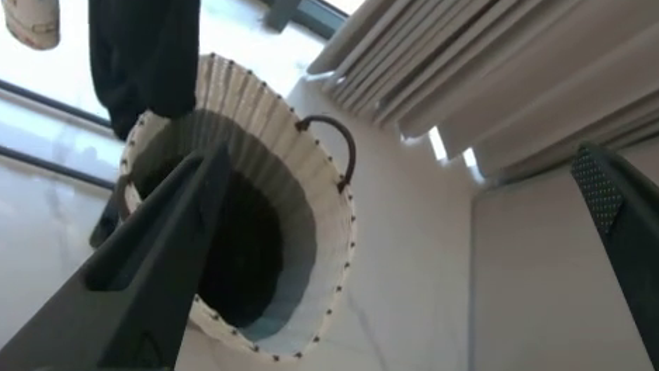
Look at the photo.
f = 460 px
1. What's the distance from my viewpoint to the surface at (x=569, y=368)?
1.146 metres.
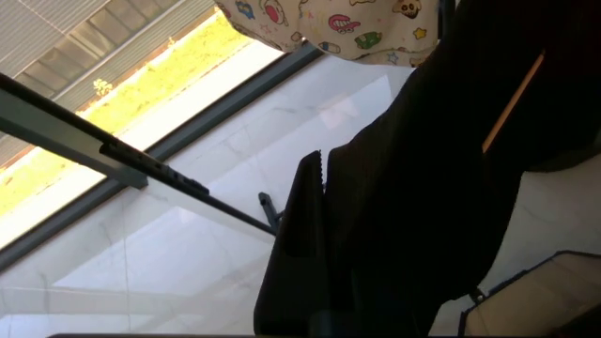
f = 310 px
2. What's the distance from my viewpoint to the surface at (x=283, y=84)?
1.514 metres.
